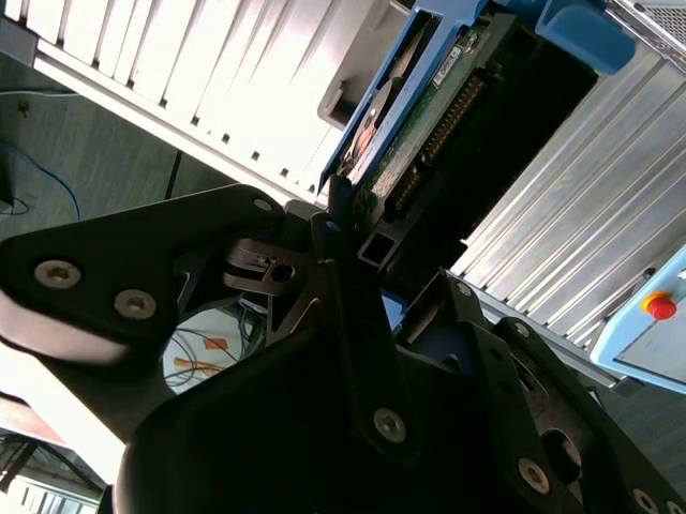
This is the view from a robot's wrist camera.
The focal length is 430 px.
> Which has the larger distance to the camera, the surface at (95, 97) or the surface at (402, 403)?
surface at (95, 97)
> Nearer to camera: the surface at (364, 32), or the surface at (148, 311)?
surface at (148, 311)
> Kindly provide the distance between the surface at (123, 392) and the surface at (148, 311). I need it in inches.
0.5
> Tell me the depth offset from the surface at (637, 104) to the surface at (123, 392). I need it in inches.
-15.3
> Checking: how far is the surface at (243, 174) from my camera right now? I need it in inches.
20.8
